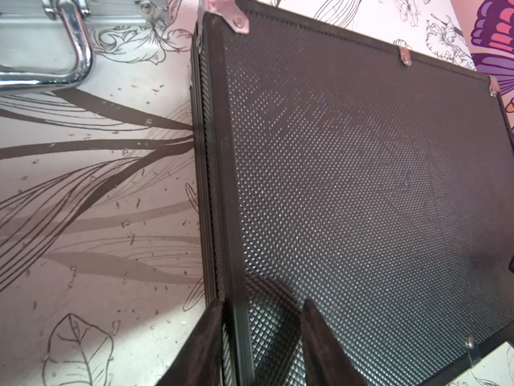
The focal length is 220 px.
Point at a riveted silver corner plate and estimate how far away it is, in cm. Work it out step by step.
Location: (227, 9)
Edges: (198, 11), (243, 13)
Apparent span = √((243 - 198)² + (13 - 11)²) = 45 px
Actual span ≈ 2.2 cm
Depth = focal length · actual span / apparent span = 220 · 2.2 / 45 = 10.8 cm
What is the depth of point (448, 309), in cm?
13.4
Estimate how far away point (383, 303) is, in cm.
11.5
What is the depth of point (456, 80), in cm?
19.3
